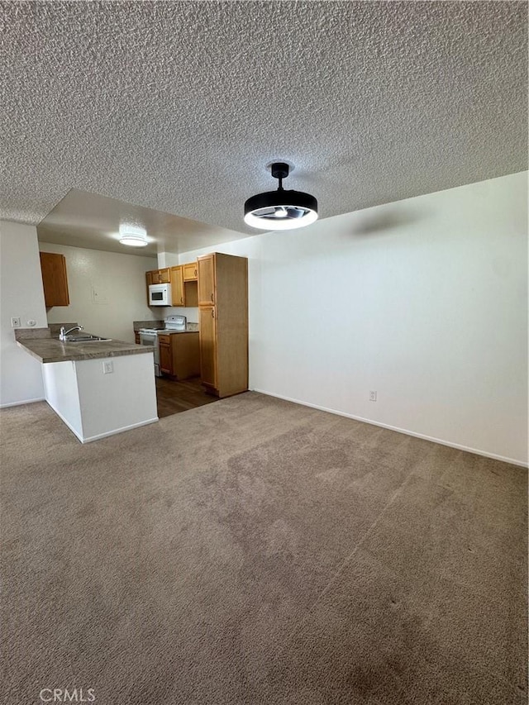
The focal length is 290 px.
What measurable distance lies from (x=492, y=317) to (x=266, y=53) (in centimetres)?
245

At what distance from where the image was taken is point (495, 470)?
234cm

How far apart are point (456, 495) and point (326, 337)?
2024 millimetres

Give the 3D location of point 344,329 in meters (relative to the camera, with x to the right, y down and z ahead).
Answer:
(0.94, -0.27, 3.37)

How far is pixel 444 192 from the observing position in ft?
8.39

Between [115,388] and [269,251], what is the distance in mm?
2653

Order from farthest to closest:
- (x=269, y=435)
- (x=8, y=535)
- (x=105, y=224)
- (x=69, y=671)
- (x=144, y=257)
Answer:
(x=144, y=257)
(x=105, y=224)
(x=269, y=435)
(x=8, y=535)
(x=69, y=671)

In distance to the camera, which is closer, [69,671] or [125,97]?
[69,671]

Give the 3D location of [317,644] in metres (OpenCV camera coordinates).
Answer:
(0.22, 1.18, 1.16)

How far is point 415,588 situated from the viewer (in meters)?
1.39

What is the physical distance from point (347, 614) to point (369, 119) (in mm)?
2483

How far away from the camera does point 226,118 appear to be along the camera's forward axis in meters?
1.58

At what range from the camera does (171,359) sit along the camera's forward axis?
200 inches

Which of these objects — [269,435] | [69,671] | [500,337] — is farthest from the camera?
[269,435]

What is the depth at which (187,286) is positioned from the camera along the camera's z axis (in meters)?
5.34

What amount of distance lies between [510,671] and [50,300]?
18.4 ft

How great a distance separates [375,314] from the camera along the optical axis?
3.09 metres

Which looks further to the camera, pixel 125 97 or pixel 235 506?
pixel 235 506

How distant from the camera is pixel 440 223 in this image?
8.54 feet

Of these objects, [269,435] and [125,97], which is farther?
[269,435]

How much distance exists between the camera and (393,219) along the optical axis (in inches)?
114

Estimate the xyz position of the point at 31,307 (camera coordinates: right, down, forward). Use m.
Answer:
(-3.09, -0.59, 3.81)

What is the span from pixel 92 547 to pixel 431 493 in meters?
2.22
